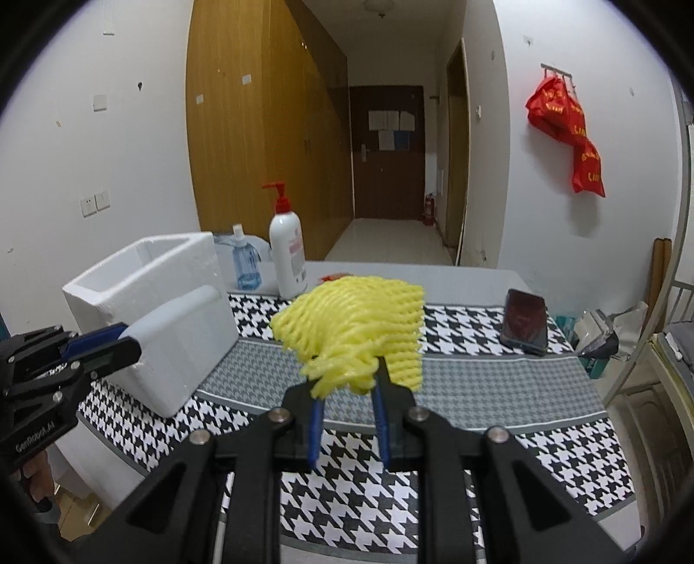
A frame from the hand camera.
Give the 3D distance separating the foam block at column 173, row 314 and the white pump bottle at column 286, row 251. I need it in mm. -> 283 mm
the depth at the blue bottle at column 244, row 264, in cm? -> 48.6 cm
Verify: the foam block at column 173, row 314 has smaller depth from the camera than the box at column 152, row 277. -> yes
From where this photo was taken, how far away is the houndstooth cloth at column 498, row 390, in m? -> 0.257 m
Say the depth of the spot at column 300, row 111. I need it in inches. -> 64.0 in
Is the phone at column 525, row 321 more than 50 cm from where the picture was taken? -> no
